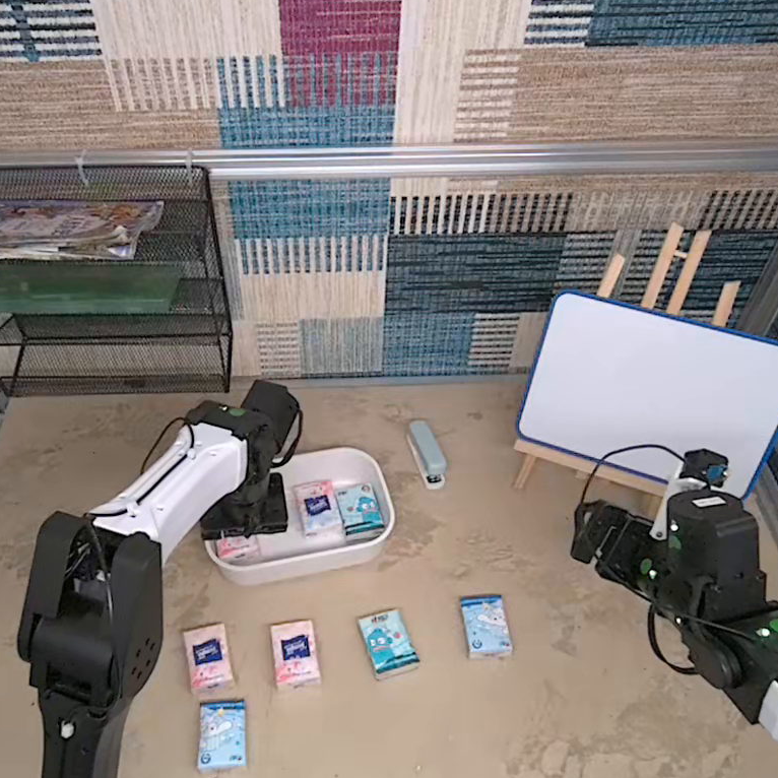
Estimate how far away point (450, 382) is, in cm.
126.7
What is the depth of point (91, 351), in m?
1.211
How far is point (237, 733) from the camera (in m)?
0.855
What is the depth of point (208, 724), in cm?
86.1
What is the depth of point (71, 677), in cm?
57.3
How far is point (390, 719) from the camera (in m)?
0.897
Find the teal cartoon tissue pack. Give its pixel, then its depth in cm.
(386, 638), 92.5 cm
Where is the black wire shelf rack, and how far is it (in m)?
(25, 353), 1.157 m
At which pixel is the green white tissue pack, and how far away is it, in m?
(360, 506), 1.041 m
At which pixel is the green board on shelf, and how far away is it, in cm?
(4, 287), 100.2 cm
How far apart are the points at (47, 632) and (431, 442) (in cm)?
65.3
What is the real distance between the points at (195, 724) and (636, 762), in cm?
49.6
